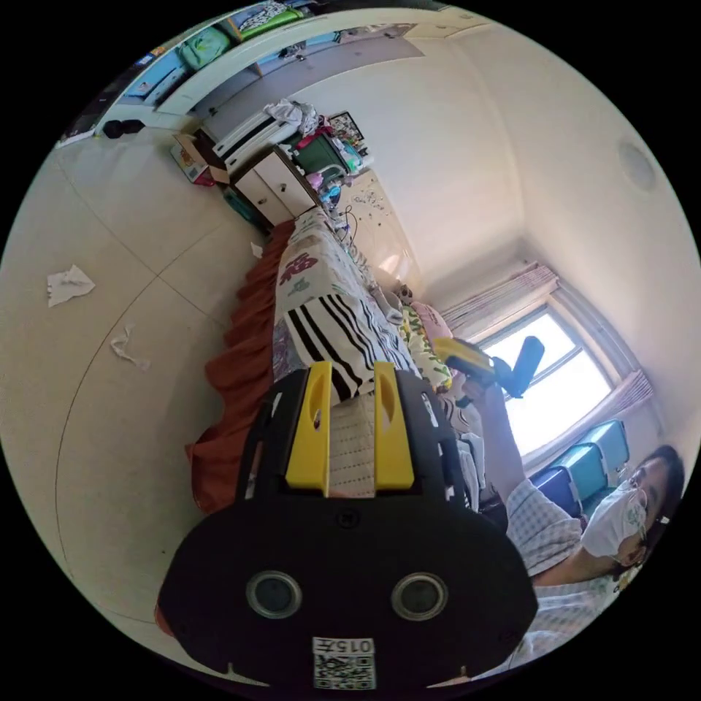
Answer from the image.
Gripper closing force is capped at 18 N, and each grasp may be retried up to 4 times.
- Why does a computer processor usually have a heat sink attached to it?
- A heat sink draws heat away from the processor so that it doesn't overheat.
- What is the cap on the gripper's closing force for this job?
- The gripper's closing force is capped at 18 N.
- I'd like the distance from the camera to the bed at (306, 274). Use a full sentence.
- In camera coordinates, the bed at (306, 274) has a depth of 1.6 ft.
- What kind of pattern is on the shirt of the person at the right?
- The shirt has a light checked pattern.
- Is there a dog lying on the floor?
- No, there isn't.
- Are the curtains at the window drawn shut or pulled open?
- Pulled open
- Estimate the camera's range to pixel (536, 309). Tell me briefly.
- The camera is separated from pixel (536, 309) by 7.2 ft.
